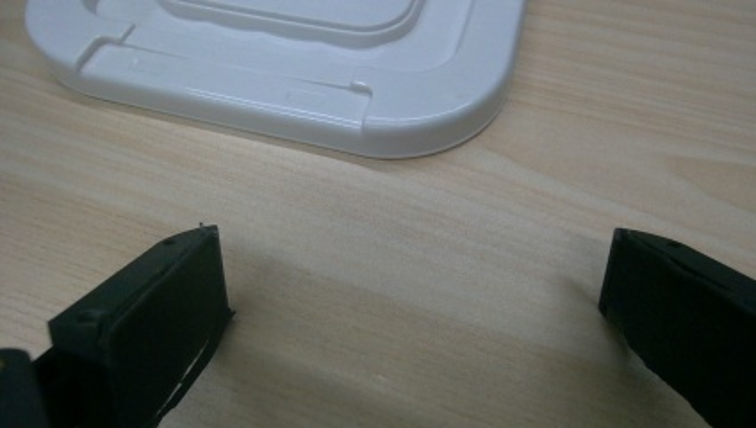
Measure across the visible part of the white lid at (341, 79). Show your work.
Actual size ≈ 14.4 cm
Edge pixels: (61, 79), (507, 79)
Size in pixels = 507 − 61 = 446 px
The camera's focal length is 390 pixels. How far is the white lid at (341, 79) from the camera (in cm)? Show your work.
Depth = focal length × actual size ÷ size in pixels = 390 × 14.4 ÷ 446 = 12.6 cm
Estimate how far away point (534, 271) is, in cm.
10.1
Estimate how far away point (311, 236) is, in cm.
10.6
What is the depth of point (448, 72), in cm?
11.7
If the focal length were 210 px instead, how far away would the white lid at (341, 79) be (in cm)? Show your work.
Depth = focal length × actual size ÷ size in pixels = 210 × 14.4 ÷ 446 = 6.8 cm
